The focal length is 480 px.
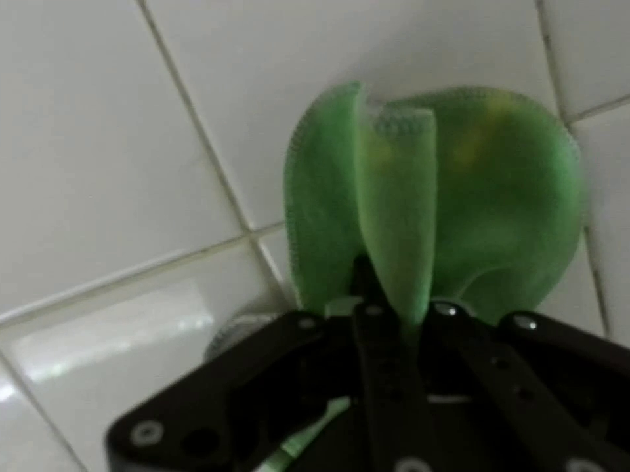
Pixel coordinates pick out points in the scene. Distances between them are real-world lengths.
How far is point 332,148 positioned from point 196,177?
50 mm

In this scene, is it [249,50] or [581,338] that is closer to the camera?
[581,338]

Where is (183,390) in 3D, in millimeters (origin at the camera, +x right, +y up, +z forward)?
(-26, -31, 95)

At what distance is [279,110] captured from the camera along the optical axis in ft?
0.507

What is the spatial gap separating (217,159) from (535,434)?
121 mm

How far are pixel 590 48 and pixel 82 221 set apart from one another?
0.571 feet

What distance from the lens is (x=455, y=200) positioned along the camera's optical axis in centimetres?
14.5

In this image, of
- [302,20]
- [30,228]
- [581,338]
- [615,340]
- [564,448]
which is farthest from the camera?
[615,340]

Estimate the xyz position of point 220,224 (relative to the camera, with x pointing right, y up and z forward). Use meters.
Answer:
(-0.033, 0.004, 0.168)

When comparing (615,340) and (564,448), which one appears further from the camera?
(615,340)

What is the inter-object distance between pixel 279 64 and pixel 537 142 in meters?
0.080

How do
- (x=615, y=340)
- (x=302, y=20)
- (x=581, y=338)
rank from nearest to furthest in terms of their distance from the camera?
(x=581, y=338) → (x=302, y=20) → (x=615, y=340)

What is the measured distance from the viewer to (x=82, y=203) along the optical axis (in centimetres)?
16.4

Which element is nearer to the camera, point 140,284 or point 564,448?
point 564,448

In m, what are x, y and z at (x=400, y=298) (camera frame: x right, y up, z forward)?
(0.024, -0.018, 0.136)

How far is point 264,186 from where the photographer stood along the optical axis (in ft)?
0.536

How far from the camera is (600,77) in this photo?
0.153 m

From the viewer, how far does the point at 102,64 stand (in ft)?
0.485

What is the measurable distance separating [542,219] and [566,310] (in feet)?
0.181

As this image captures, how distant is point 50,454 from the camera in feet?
0.669

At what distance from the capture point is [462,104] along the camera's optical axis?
0.139 m

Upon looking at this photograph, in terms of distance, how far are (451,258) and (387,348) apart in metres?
0.055

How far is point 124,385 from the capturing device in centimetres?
19.2
